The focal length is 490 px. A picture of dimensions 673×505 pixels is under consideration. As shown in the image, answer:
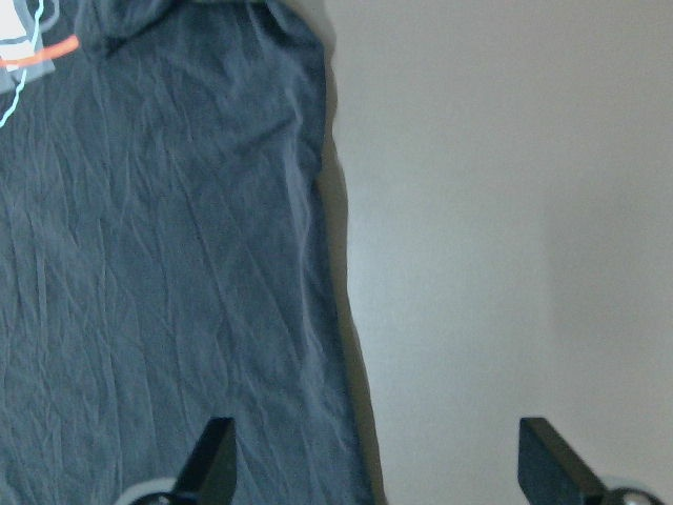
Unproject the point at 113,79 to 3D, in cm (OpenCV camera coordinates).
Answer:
(-15.4, -11.8, 33.4)

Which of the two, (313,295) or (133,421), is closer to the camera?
(313,295)

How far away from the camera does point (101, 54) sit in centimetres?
33.5

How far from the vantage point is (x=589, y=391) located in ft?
0.664

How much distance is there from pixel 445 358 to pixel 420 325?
0.76 inches

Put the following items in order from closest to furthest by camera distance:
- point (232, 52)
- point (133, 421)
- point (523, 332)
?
point (523, 332)
point (232, 52)
point (133, 421)

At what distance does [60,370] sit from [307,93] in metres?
0.286

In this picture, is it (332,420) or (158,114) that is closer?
(332,420)

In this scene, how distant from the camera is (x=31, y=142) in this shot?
37.4 cm

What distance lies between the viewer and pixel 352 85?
25.0cm

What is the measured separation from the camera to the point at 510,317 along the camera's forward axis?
0.215m

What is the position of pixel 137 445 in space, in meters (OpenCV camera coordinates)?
(-0.134, 0.130, 0.324)

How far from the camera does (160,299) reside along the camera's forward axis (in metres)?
0.313

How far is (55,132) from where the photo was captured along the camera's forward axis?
1.183 feet

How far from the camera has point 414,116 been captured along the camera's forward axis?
9.20 inches

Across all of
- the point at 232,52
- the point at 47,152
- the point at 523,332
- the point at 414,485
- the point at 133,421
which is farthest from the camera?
the point at 47,152

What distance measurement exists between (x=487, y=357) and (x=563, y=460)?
11.2 cm

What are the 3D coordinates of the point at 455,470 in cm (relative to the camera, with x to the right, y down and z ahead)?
(5.7, 10.5, 23.3)

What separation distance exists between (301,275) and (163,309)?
10.4cm

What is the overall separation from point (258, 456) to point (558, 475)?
0.652 feet

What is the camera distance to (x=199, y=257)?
0.989 ft

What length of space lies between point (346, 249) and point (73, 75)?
25.2 cm
